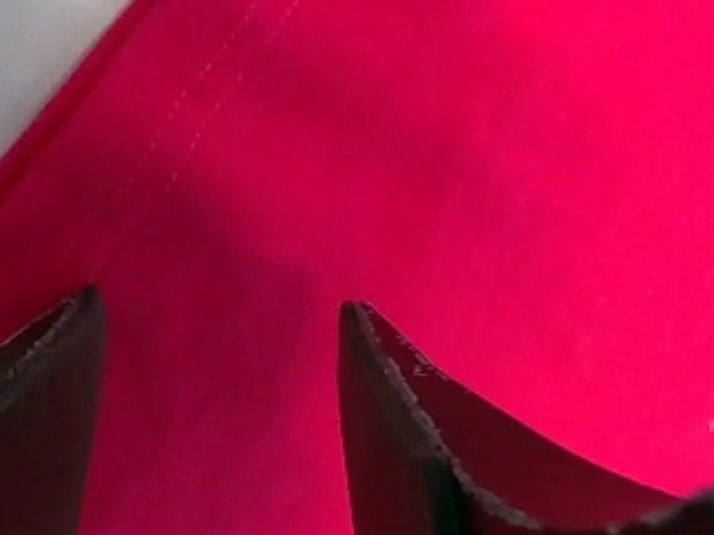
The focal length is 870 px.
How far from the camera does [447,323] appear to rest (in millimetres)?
200

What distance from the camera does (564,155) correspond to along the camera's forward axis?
0.660 feet

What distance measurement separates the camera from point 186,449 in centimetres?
17.4

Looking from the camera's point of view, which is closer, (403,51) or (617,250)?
(403,51)

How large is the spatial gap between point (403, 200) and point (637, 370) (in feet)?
0.33

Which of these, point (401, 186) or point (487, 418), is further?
point (401, 186)

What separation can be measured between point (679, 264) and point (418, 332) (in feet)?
0.28

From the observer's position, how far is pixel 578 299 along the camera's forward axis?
22.2cm

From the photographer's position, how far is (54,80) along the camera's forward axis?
13.3 cm

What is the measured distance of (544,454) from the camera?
0.09 m

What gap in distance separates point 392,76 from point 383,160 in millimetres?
17

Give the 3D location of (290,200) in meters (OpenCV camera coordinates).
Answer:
(-0.013, -0.013, 0.165)

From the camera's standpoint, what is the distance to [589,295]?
0.22 metres

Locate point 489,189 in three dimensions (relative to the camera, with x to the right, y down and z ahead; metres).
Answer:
(0.028, -0.017, 0.192)

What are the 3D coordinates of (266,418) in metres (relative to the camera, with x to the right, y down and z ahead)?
(-0.019, 0.031, 0.182)

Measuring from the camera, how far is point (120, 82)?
138 millimetres

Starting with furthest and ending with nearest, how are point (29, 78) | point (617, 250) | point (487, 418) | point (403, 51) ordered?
point (617, 250), point (403, 51), point (29, 78), point (487, 418)

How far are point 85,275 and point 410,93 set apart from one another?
0.07 m

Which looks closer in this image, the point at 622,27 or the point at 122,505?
the point at 122,505

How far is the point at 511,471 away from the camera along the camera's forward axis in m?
0.08

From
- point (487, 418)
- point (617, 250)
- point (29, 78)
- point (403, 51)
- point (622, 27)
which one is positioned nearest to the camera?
point (487, 418)

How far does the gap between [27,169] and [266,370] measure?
0.07 m

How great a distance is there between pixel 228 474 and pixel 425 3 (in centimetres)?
10.3
